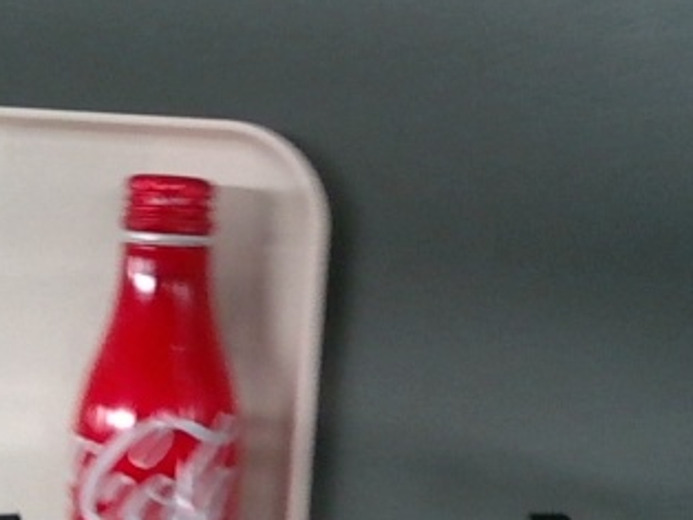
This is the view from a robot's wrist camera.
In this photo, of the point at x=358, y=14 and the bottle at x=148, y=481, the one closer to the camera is the bottle at x=148, y=481.
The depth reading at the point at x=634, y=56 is 0.28 m.
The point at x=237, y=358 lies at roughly 0.30 m from the camera.
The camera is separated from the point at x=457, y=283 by 0.29 m.
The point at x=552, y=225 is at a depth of 0.29 m.
